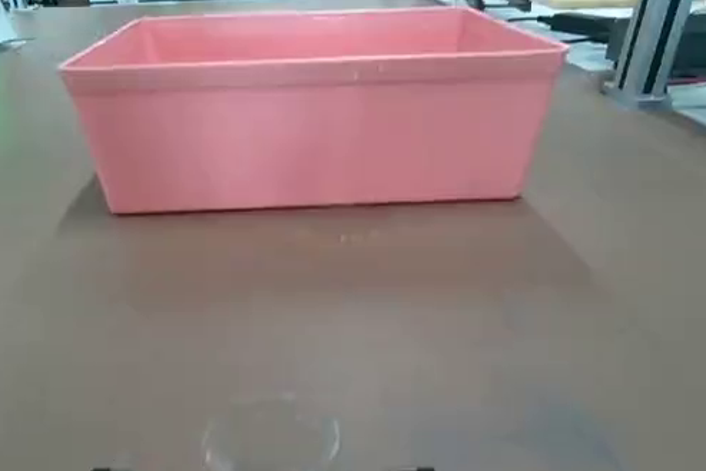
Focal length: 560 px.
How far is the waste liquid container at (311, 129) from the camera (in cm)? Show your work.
Real size ≈ 30.2 cm
Edges: (79, 117), (550, 99)
Apparent size = √((550 - 79)² + (117 - 99)²) = 471 px
Distance from the camera = focal length · real size / apparent size = 560 · 30.2 / 471 = 35.9 cm
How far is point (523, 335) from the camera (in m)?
0.270
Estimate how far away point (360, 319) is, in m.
0.285
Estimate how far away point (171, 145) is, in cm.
36.3
